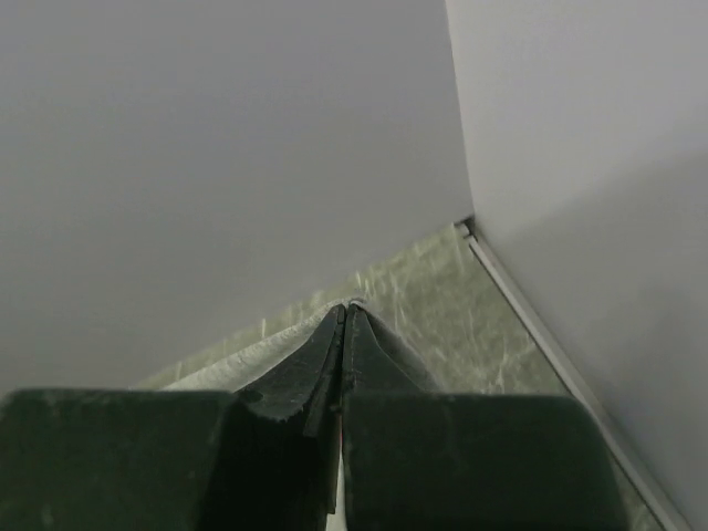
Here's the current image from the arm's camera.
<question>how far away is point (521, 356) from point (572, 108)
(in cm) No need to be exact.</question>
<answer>Approximately 33cm.</answer>
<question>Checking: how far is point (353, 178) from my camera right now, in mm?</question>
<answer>It's 527mm away.</answer>
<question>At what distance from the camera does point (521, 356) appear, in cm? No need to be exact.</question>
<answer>54cm.</answer>
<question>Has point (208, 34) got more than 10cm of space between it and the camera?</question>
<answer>yep</answer>
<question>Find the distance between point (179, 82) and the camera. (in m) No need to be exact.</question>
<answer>Approximately 0.37m.</answer>
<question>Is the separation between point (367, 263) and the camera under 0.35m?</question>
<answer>nope</answer>
